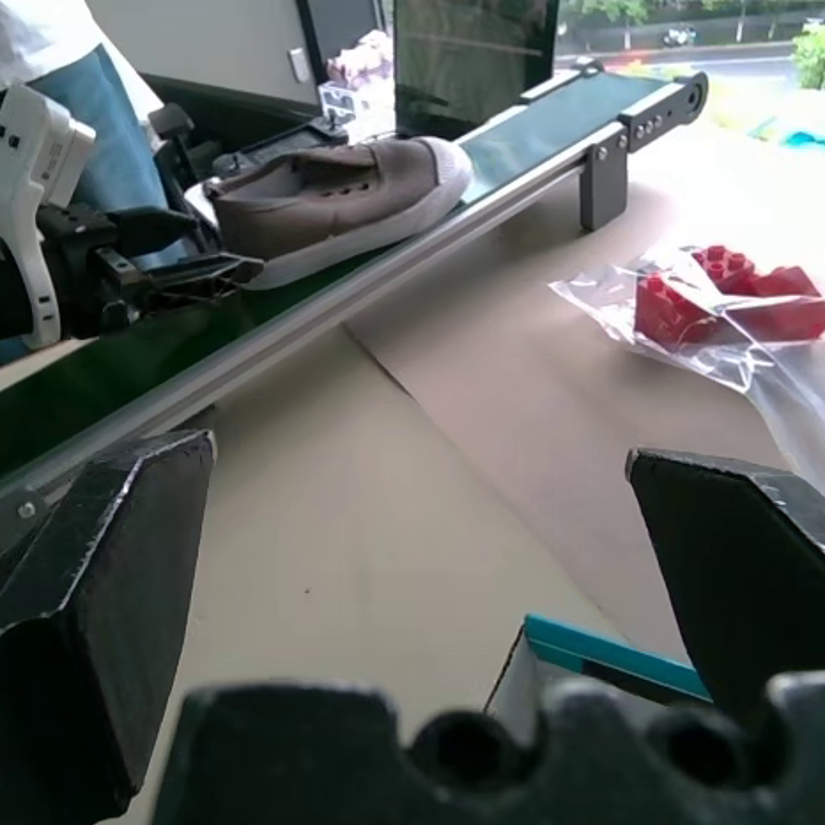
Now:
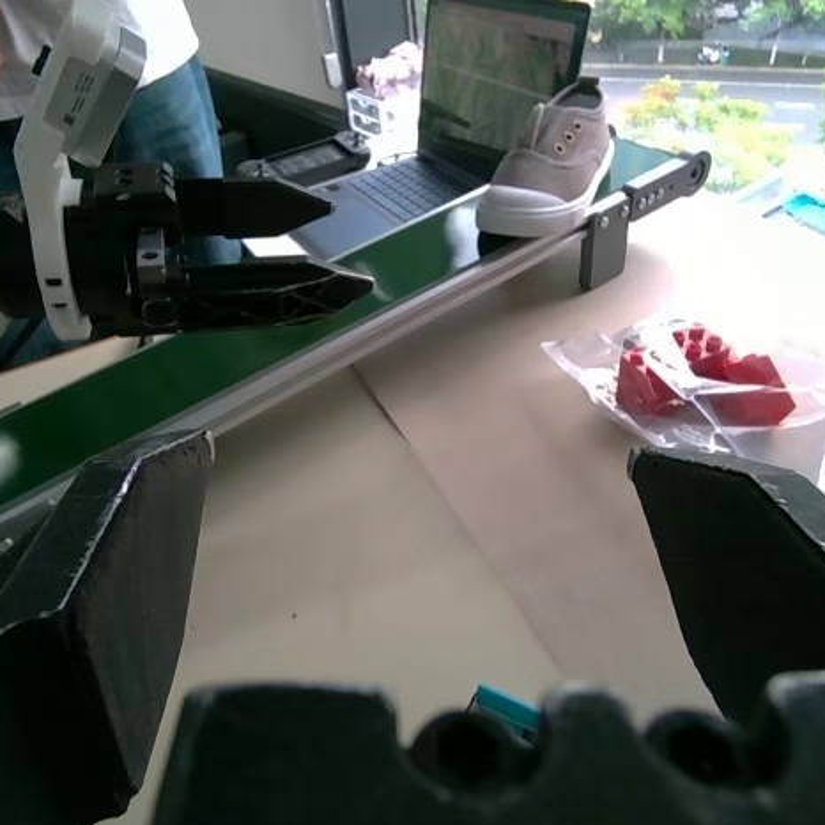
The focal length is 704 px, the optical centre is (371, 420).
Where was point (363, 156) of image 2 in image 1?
[341, 139]
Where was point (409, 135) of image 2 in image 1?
[386, 119]
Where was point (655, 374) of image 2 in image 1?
[679, 294]
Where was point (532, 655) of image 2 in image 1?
[577, 604]
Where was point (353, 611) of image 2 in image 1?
[371, 578]
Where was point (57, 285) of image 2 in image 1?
moved
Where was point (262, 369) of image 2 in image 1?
[250, 329]
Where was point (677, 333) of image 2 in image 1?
[695, 254]
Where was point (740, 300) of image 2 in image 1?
[755, 224]
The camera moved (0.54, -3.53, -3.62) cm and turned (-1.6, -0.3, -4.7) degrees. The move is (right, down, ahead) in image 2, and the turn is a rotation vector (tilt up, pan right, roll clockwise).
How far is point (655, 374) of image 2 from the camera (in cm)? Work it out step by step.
In image 1: (679, 294)
Lens distortion: small
With the camera's turn undone = (679, 294) rotated by (1.6, 0.3, 4.7) degrees = (695, 299)
Disparity in y = 299 − 374 = -75 px
Pixels from centre = 299 − 420 = -121 px
Depth = (focal length × move down − pixels from centre × move ahead) ÷ disparity = (704 × (-3.53) − (-121) × (-3.62)) ÷ (-75) = (-2485.12 − 438.02) ÷ (-75) = -2923.14 ÷ (-75) = 39.0 cm
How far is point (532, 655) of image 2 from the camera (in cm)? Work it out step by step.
In image 1: (577, 604)
Lens distortion: small
With the camera's turn undone = (577, 604) rotated by (1.6, 0.3, 4.7) degrees = (565, 600)
Disparity in y = 600 − 655 = -55 px
Pixels from centre = 600 − 420 = 180 px
Depth = (focal length × move down − pixels from centre × move ahead) ÷ disparity = (704 × (-3.53) − 180 × (-3.62)) ÷ (-55) = (-2485.12 − (-651.6)) ÷ (-55) = -1833.52 ÷ (-55) = 33.3 cm
